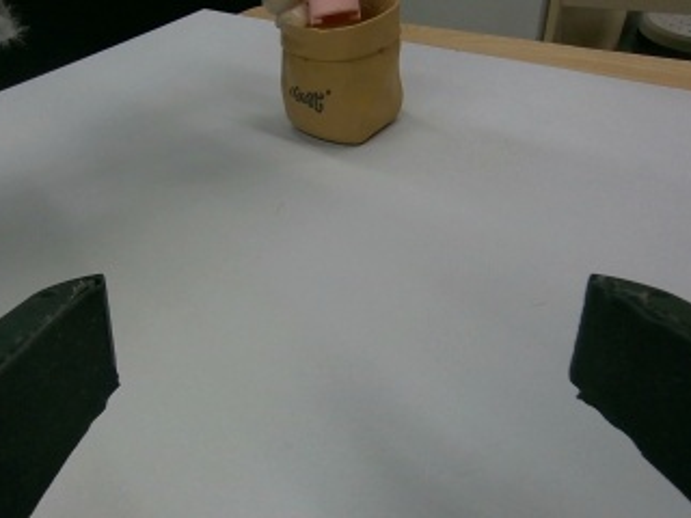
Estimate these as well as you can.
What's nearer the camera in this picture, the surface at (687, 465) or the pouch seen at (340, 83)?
The surface at (687, 465).
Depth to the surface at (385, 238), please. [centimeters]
24.7 cm.
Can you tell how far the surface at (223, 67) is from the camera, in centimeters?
46.8 cm.
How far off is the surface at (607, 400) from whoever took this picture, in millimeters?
87 mm.
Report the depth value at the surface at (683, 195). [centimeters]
24.6 cm.
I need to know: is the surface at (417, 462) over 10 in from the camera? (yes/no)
No.
